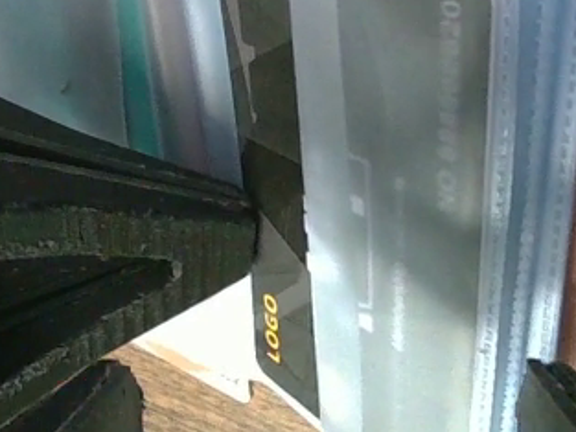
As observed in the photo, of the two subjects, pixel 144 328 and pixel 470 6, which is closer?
pixel 470 6

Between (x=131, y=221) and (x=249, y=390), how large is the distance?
0.067m

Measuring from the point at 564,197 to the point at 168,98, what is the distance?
0.072 m

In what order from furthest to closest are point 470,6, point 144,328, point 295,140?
1. point 144,328
2. point 295,140
3. point 470,6

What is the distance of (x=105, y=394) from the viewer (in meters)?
0.090

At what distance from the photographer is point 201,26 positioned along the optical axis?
118 mm

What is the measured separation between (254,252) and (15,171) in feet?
0.151

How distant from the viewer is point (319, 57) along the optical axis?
0.098 m

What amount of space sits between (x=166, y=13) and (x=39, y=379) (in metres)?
0.065

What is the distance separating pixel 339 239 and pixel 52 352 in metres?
0.053

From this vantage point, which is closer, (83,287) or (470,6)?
(470,6)

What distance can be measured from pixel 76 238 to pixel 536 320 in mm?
68

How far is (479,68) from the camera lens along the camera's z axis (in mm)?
80

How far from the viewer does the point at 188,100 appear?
0.419ft

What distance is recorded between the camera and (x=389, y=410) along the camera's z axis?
0.115 m

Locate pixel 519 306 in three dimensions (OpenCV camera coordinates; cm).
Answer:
(3.0, 1.2, 9.3)

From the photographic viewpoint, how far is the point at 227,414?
18.1 cm

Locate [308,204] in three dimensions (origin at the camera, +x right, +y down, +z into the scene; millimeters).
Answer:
(3, -2, 113)

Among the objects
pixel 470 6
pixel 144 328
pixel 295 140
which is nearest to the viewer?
pixel 470 6

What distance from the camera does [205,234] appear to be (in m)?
0.125

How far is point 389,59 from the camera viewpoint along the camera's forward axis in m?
0.089

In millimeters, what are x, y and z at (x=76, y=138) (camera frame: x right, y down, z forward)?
(-36, -13, 121)

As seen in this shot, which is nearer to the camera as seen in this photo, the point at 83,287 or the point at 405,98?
the point at 405,98
